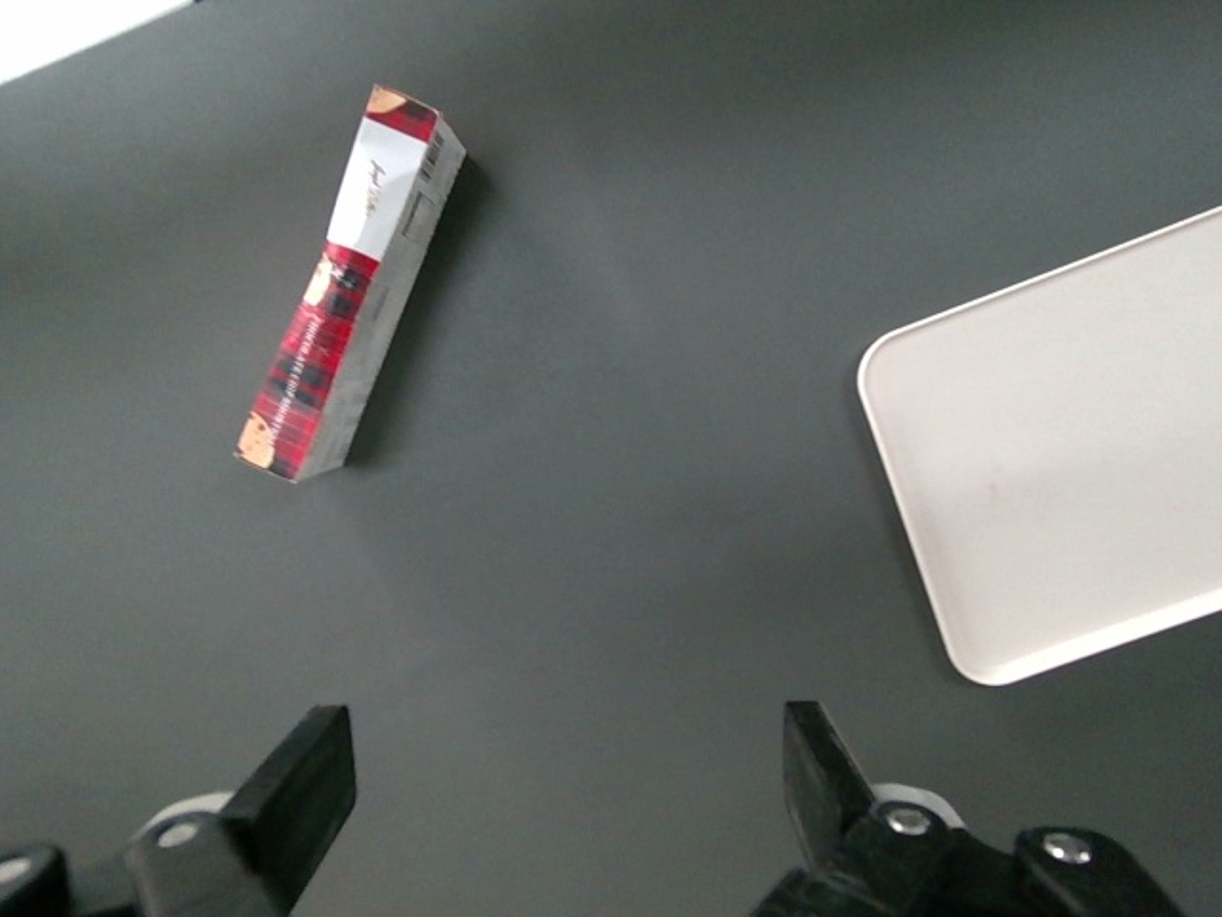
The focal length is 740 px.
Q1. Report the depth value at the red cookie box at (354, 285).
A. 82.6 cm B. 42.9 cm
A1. B

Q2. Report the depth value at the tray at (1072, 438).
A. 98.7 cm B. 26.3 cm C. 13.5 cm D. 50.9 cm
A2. D

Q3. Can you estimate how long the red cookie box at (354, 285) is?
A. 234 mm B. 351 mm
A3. A

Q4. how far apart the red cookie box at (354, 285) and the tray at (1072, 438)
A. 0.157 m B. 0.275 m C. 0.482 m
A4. C

